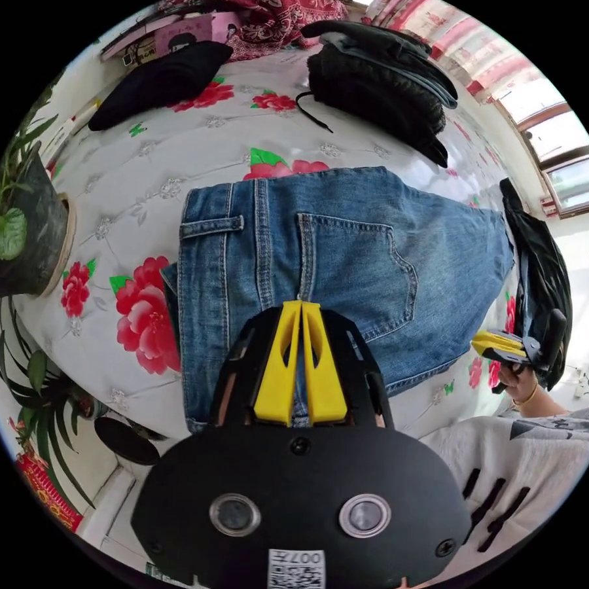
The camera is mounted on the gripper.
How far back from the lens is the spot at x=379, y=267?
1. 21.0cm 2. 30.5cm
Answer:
1
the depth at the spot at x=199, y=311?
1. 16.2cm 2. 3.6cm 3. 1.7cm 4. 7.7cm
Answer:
1
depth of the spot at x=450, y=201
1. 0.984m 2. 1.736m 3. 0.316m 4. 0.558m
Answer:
3
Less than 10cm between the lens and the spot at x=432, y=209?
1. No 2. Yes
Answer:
1
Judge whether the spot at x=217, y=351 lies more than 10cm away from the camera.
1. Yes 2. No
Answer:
1
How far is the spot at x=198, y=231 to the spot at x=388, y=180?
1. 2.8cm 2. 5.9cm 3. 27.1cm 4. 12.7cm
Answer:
3
